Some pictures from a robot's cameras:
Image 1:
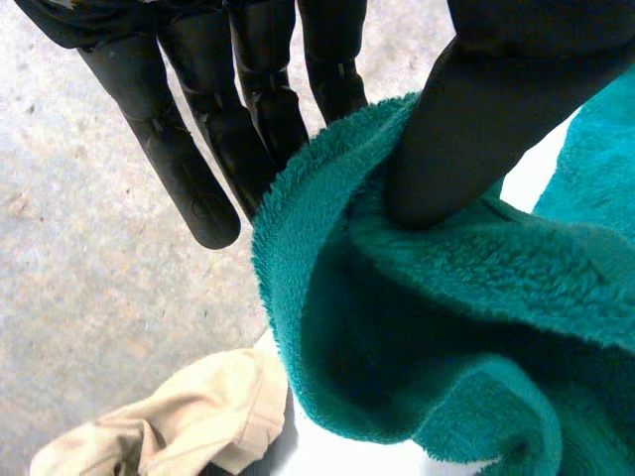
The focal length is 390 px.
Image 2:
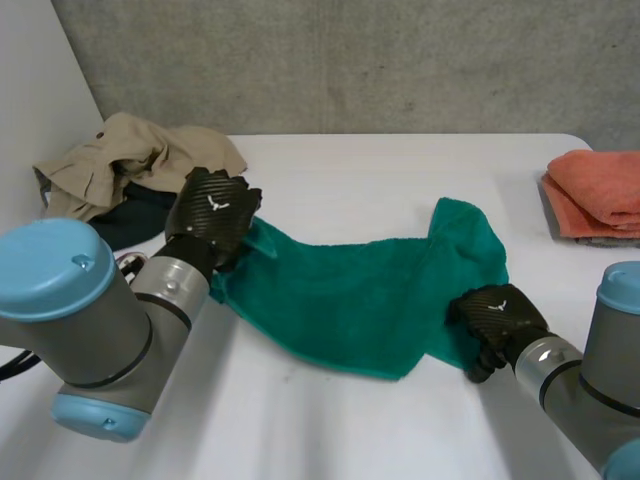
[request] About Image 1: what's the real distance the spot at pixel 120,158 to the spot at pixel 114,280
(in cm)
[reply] 19.0 cm
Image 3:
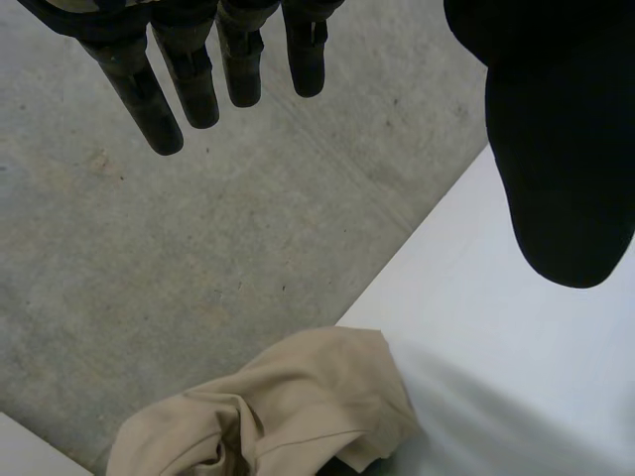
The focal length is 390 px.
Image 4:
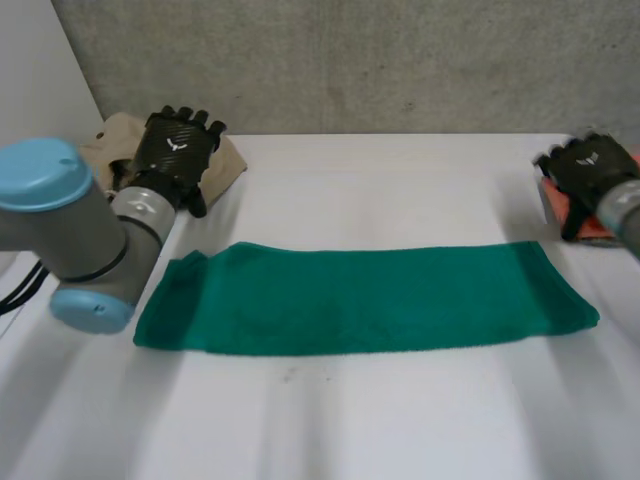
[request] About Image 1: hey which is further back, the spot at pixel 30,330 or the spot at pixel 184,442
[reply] The spot at pixel 30,330
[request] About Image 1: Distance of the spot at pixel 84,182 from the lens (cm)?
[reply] 58.5 cm
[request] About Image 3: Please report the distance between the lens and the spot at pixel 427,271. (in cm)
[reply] 49.8 cm
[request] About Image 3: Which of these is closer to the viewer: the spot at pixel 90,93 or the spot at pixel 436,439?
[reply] The spot at pixel 436,439
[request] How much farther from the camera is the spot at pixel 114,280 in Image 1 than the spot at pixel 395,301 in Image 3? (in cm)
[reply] 9.0 cm
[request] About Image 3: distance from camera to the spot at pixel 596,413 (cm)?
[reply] 21.2 cm
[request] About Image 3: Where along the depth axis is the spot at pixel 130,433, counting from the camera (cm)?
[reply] 31.2 cm
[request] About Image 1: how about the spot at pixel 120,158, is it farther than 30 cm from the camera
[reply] Yes
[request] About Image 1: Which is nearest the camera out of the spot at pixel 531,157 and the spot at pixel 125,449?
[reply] The spot at pixel 125,449
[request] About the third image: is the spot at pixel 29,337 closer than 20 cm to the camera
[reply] No
